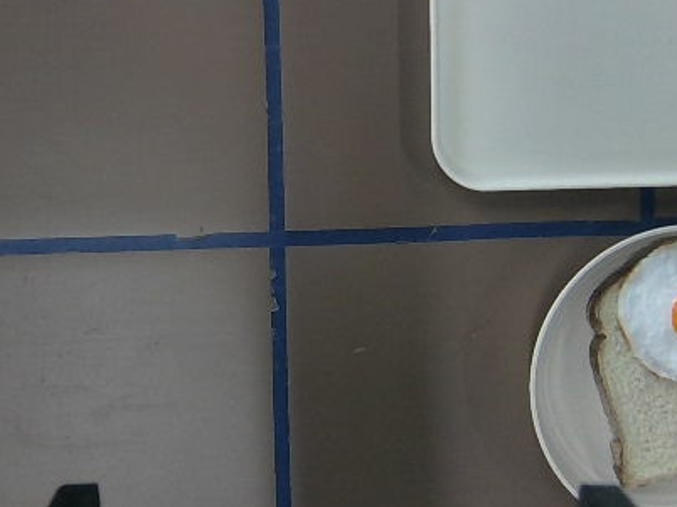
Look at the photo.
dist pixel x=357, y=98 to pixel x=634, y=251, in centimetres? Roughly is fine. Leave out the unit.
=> 20
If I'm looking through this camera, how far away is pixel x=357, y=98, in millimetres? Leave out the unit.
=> 495
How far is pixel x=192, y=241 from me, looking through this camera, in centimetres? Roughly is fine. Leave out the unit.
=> 49
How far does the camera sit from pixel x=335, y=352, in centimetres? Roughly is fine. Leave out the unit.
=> 51
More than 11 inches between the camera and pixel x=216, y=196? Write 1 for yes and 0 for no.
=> 1
